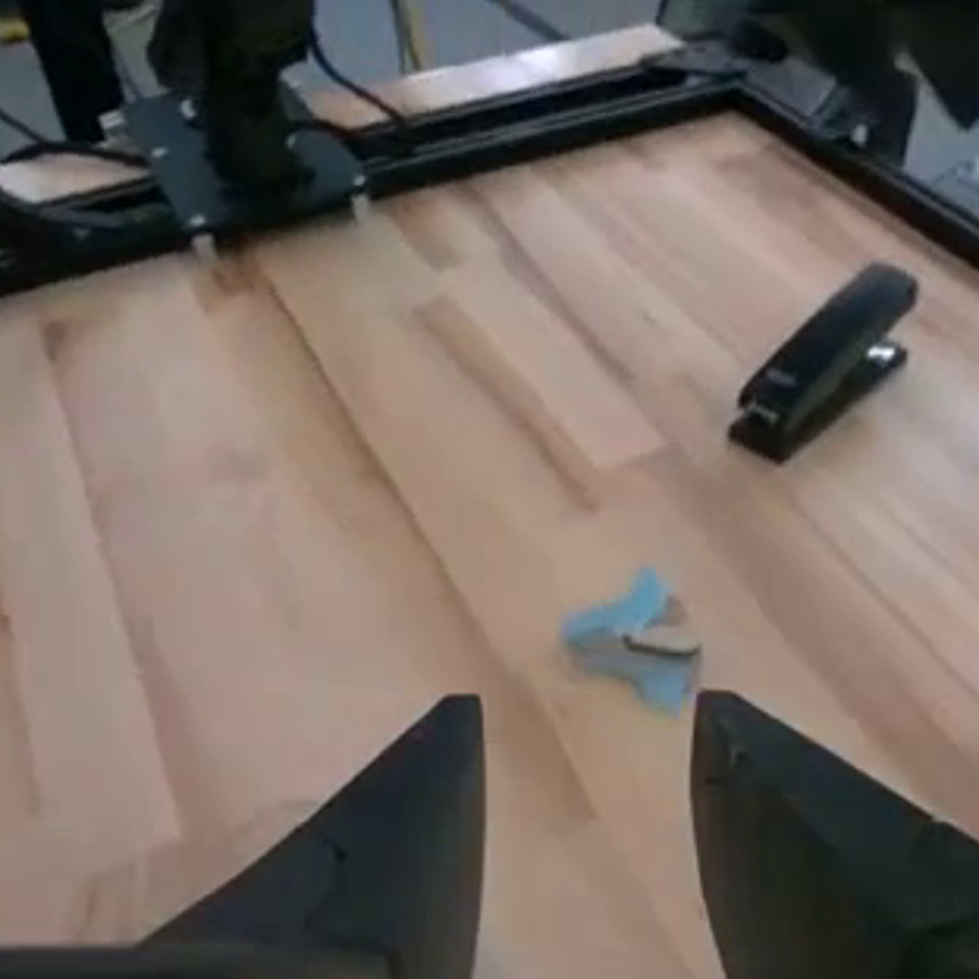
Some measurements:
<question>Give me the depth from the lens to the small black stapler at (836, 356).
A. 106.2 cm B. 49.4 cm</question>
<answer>B</answer>
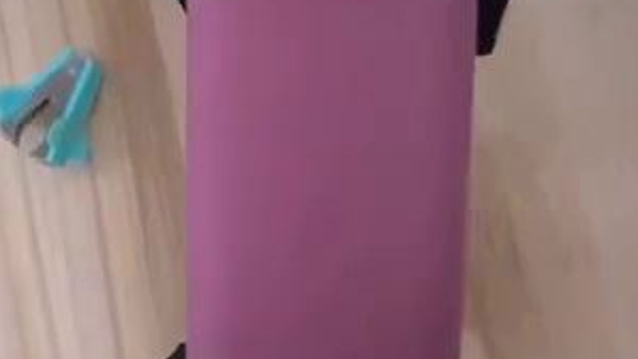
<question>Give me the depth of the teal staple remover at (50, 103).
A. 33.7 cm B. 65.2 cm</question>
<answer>A</answer>
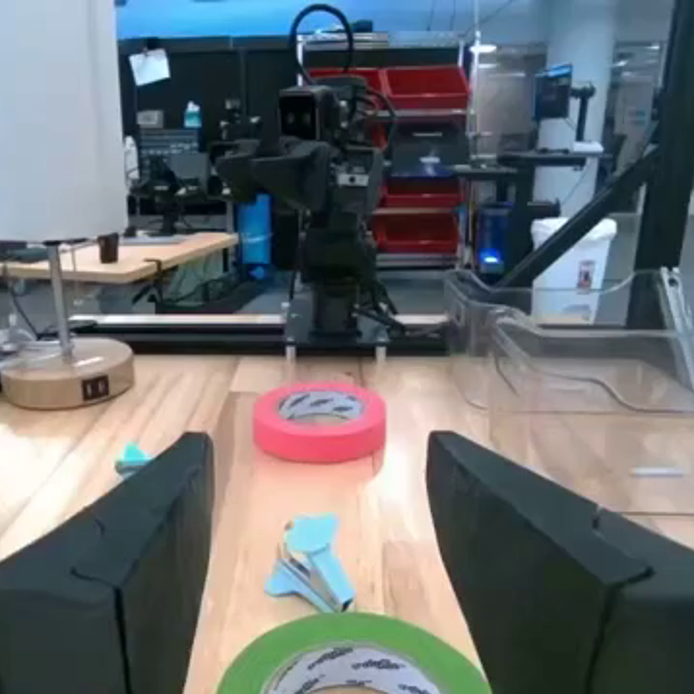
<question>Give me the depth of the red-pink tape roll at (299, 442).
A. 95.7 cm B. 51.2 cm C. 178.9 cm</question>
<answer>B</answer>
